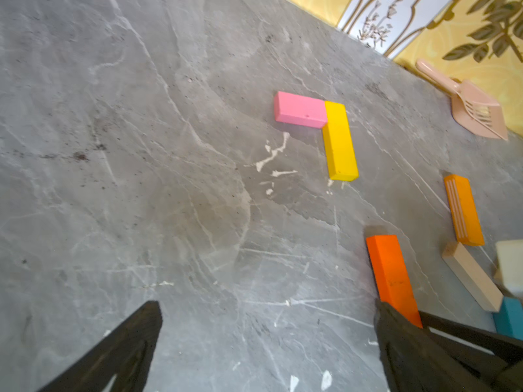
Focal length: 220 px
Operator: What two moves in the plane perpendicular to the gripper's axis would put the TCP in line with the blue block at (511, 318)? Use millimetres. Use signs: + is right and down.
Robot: (274, 140)
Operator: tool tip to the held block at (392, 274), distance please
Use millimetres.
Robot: 170
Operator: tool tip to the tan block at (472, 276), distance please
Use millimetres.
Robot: 289
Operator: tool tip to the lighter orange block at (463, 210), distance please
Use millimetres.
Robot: 323
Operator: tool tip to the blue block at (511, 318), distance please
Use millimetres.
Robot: 322
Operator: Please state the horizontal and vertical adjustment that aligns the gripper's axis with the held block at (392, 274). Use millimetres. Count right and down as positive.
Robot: (124, 74)
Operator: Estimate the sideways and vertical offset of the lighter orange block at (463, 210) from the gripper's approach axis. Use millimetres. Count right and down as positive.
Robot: (261, 63)
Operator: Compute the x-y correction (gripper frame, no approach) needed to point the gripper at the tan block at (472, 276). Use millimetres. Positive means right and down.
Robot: (240, 108)
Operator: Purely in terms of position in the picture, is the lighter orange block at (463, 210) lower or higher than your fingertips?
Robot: higher
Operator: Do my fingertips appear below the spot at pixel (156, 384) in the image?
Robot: no
